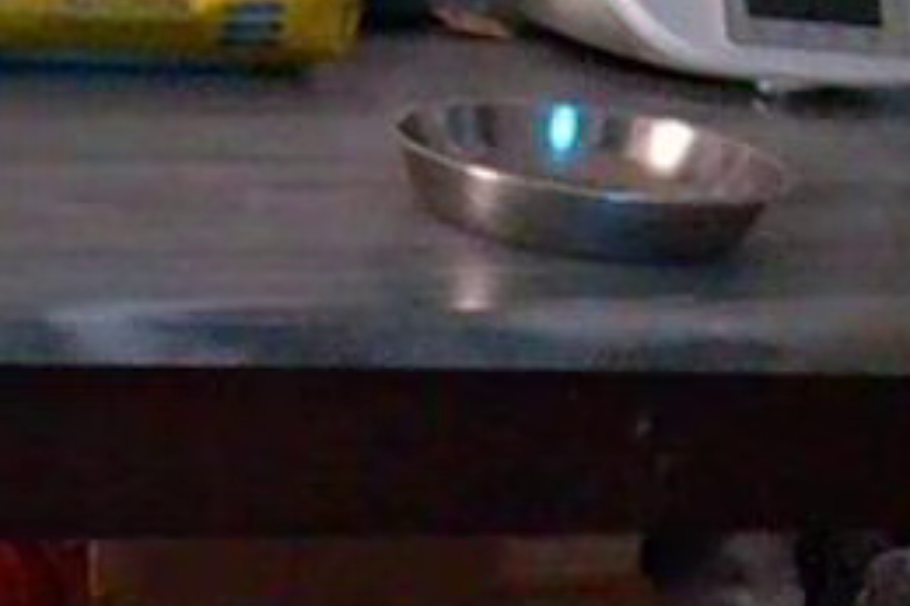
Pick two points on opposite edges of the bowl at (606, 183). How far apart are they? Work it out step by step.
Real size ≈ 13.1 cm
Endpoints: (402, 152), (766, 208)
Apparent size = √((766 − 402)² + (208 − 152)²) = 368 px
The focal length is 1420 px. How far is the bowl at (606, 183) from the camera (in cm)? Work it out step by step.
Distance from the camera = focal length × real size / apparent size = 1420 × 13.1 / 368 = 50.5 cm
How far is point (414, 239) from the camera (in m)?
0.514
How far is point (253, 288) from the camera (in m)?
0.449
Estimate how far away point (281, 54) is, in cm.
74.1
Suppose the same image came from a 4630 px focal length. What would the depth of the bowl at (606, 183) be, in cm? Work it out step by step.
Distance from the camera = focal length × real size / apparent size = 4630 × 13.1 / 368 = 164.8 cm
